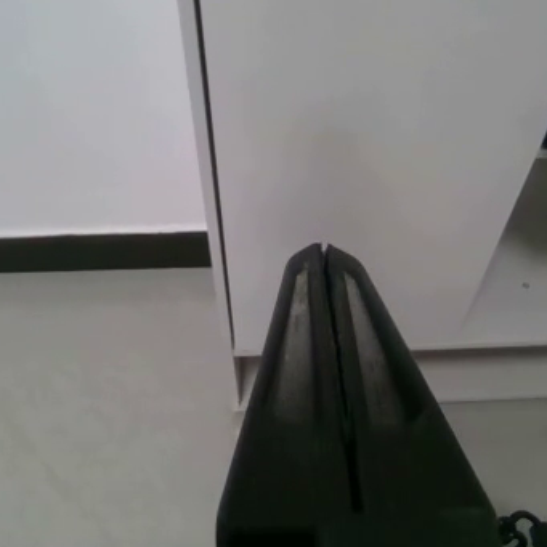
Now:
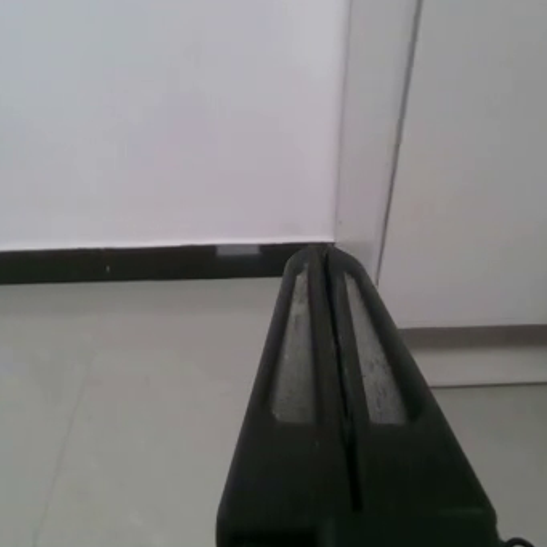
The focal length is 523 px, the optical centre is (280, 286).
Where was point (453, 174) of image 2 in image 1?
[287, 186]
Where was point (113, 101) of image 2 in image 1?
out of view
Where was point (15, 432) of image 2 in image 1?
out of view
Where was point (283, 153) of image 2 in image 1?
[151, 129]
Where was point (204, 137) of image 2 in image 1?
[50, 111]
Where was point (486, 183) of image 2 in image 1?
[337, 197]
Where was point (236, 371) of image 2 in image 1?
[104, 386]
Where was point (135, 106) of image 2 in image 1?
out of view
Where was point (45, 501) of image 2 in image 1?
out of view
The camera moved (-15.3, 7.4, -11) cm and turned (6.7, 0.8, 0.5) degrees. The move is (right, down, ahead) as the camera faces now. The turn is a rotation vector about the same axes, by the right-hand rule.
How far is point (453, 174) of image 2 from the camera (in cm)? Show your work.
In image 1: (287, 186)
Lens distortion: small
With the camera's turn undone = (287, 186) rotated by (-6.7, -0.8, -0.5) degrees = (279, 248)
Disparity in x = 279 − 453 = -174 px
Pixels from centre = 279 − 280 = -1 px
Depth = (focal length × move right − pixels from centre × move ahead) ÷ disparity = (523 × (-15.3) − (-1) × (-11)) ÷ (-174) = (-8001.9 − 11) ÷ (-174) = -8012.9 ÷ (-174) = 46.1 cm
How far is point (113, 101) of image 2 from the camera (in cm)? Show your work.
In image 1: out of view, so can't triangulate
Estimated depth ≈ 62.9 cm
